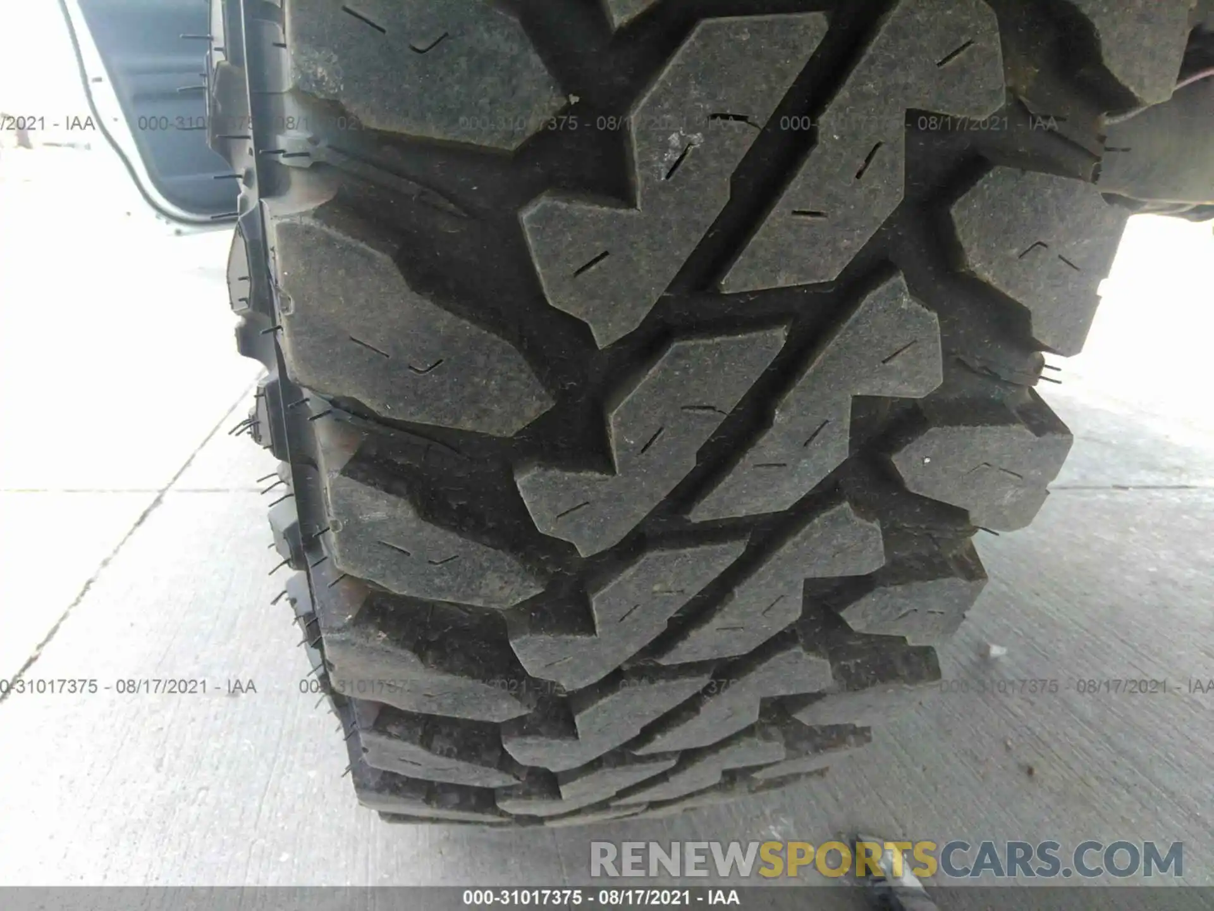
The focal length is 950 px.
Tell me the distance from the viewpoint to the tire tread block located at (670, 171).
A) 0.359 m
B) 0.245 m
B) 0.245 m
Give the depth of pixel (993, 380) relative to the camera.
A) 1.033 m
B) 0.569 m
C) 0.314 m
C) 0.314 m
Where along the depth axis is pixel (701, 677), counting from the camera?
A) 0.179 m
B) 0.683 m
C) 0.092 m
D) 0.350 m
D) 0.350 m
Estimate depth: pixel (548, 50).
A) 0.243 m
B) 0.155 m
A) 0.243 m
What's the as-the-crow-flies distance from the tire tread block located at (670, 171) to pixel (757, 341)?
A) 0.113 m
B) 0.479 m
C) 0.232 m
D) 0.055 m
D) 0.055 m
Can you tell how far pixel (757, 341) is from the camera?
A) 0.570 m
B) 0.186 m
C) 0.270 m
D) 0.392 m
C) 0.270 m
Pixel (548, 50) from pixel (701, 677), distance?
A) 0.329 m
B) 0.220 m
B) 0.220 m
